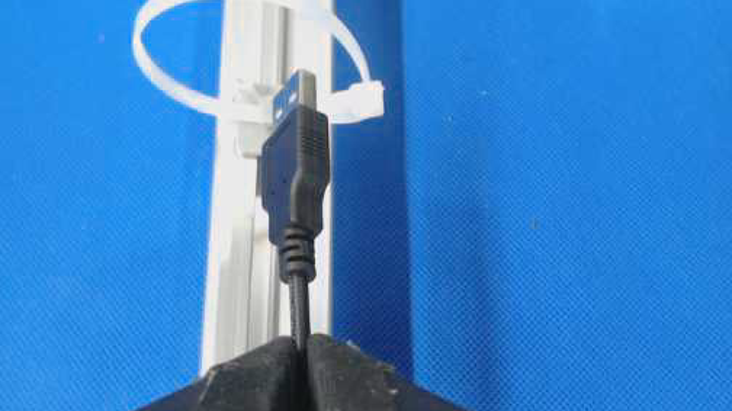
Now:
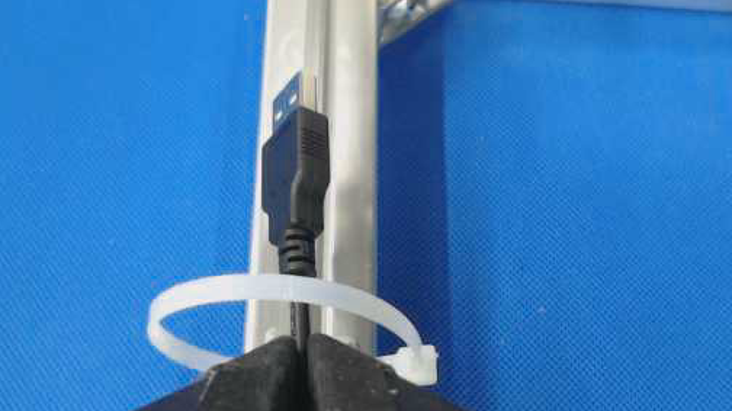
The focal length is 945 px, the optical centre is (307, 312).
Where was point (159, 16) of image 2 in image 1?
out of view
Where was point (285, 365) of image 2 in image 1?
on the gripper
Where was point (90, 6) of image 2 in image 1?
out of view
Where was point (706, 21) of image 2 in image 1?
out of view
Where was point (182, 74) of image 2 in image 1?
out of view
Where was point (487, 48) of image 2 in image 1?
out of view
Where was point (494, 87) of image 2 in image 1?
out of view
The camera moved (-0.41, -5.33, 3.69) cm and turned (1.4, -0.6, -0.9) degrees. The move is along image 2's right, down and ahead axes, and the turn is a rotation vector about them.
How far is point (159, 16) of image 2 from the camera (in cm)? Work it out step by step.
Match in image 1: out of view, so can't triangulate
Estimated depth: about 27.2 cm
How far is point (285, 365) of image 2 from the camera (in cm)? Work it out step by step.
Match in image 1: it moves with the camera, so can't triangulate
Estimated depth: about 12.9 cm
